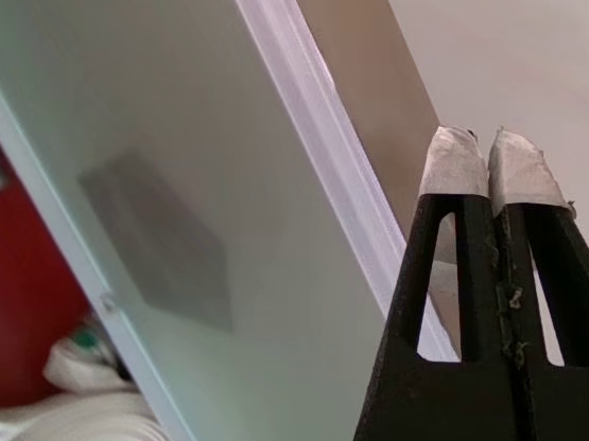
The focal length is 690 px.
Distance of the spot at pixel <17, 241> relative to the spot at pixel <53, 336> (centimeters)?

11.2

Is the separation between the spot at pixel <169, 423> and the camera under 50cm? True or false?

false

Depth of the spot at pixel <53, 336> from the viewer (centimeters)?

83.5

